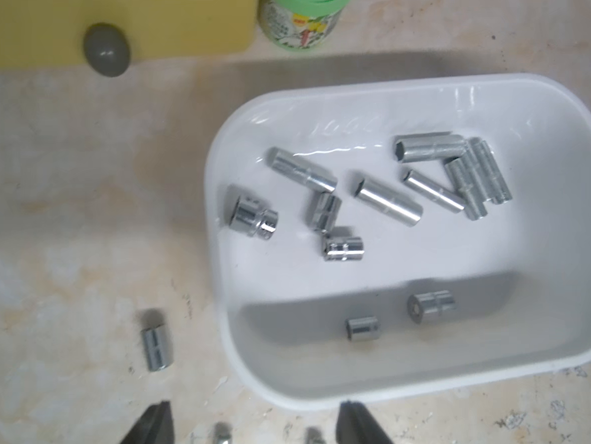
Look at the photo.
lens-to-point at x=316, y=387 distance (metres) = 0.188
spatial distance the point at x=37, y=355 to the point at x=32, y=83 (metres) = 0.180
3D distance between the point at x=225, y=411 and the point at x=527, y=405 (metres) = 0.226
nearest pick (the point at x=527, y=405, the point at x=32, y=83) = point at x=32, y=83
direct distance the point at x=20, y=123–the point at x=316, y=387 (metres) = 0.261
